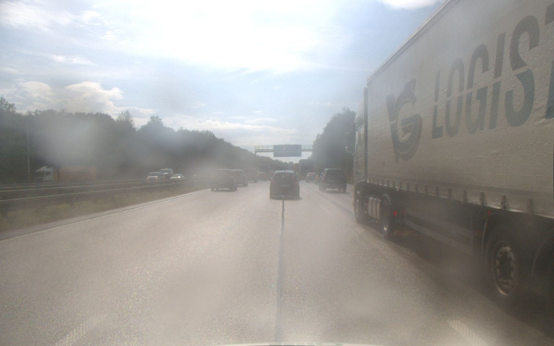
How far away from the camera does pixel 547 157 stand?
4395 millimetres

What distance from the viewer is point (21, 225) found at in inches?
479

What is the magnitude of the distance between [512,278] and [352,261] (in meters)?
3.11

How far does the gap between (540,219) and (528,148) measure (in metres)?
0.74

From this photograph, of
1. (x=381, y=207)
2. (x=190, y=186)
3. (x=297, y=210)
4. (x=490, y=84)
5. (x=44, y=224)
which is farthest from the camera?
(x=190, y=186)

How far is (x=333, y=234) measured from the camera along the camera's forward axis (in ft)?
38.1

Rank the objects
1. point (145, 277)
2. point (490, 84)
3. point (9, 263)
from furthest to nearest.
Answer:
point (9, 263) → point (145, 277) → point (490, 84)

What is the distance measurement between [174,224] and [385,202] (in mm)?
6367

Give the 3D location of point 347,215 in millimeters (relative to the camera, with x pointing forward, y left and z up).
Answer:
(16800, -2366, -1552)

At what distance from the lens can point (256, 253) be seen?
28.4 ft

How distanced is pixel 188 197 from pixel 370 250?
1939 centimetres

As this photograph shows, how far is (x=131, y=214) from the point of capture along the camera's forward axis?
16.6 meters

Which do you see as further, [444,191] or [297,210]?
[297,210]

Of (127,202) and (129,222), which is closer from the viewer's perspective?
(129,222)

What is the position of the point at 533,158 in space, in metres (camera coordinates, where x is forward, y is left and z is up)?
(4.62, -2.50, 0.11)

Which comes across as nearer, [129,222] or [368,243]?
[368,243]

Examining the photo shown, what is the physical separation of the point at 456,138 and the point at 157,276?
4.73 metres

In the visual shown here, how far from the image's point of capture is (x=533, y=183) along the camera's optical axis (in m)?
4.61

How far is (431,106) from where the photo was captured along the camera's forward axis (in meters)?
7.78

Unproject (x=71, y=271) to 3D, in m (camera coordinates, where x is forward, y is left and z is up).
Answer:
(7.01, 3.16, -1.46)

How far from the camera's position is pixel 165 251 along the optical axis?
8.99 metres

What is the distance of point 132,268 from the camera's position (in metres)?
7.31

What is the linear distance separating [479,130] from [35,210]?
518 inches
